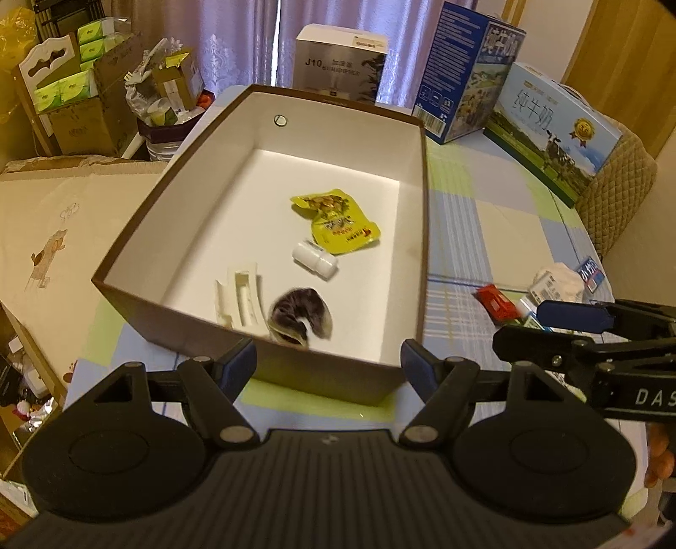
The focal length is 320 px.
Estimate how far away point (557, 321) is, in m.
0.168
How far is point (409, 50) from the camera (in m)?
1.152
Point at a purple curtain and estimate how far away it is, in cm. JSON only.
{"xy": [249, 38], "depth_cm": 115.9}
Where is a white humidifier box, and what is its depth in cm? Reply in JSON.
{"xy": [338, 63], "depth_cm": 38.3}
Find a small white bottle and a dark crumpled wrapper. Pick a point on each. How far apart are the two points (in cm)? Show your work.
Small white bottle: at (314, 260), depth ~ 33.9 cm
Dark crumpled wrapper: at (300, 310), depth ~ 29.6 cm
Offset in the image plane ~ 5.0 cm
Depth offset = 33.9 - 29.6 = 4.3 cm
Distance = sqrt(offset in the image plane**2 + depth offset**2) = sqrt(5.0**2 + 4.3**2) = 6.6 cm
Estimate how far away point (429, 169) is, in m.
0.502
